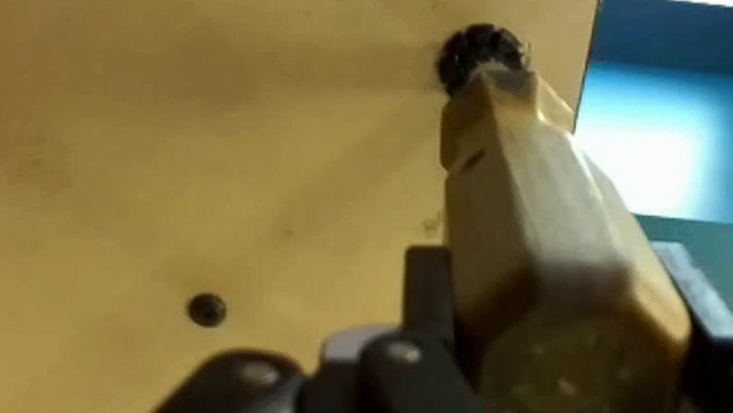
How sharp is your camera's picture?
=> The picture is rather soft and blurry, with a bright glare on the right side.
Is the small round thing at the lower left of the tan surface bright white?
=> No, it's black.
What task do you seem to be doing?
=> You seem to be holding a tool by its handle against a dark round fitting on a tan panel.
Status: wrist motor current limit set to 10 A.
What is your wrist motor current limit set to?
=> 10 A
At what distance from the camera does the point at column 559, row 137 appear?
=> about 7.7 inches
the depth at the faceted wooden grip at pixel column 536, row 213?
=> about 5.9 inches
How far is the faceted wooden grip at pixel column 536, row 213 away from the point at column 660, row 383?
=> about 1.3 inches
